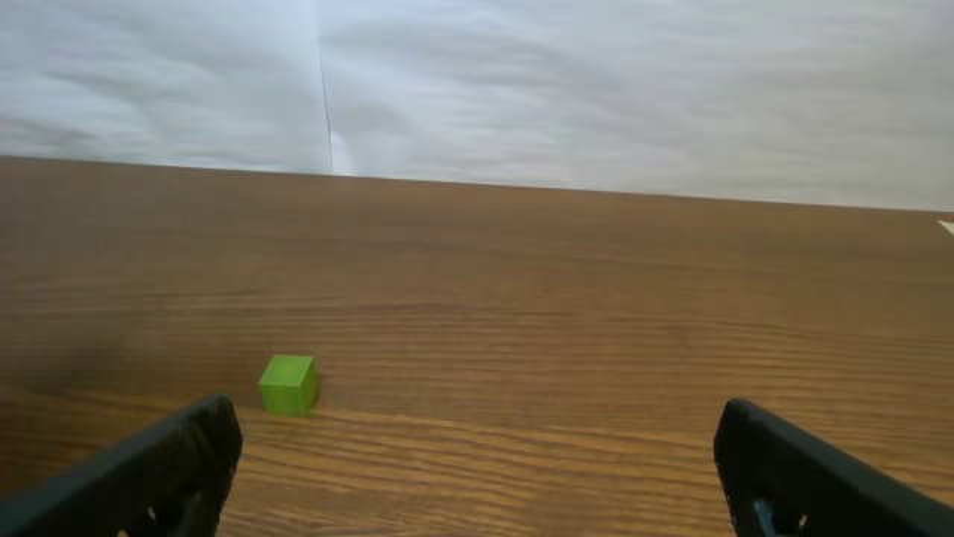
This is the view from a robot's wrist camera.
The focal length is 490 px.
Along the camera's viewing axis, the green cube is 30 centimeters out.
The green cube has a width of 4 centimeters.
